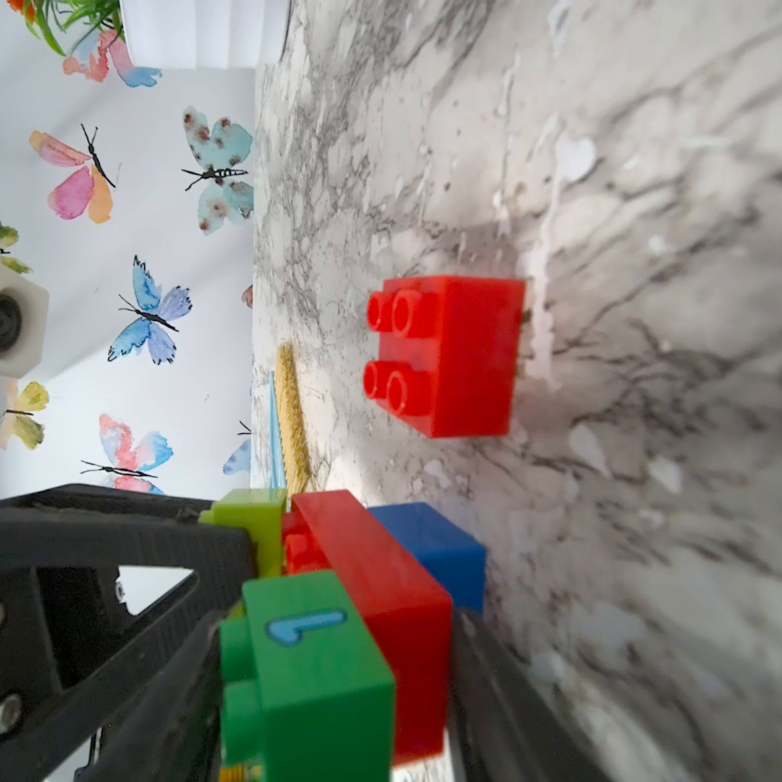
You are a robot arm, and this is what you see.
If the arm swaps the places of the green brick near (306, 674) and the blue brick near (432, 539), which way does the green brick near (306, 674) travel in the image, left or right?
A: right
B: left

A: right

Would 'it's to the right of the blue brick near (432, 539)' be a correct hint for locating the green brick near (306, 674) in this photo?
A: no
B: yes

A: no

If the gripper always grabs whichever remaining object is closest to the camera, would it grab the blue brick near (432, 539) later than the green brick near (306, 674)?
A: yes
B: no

A: yes

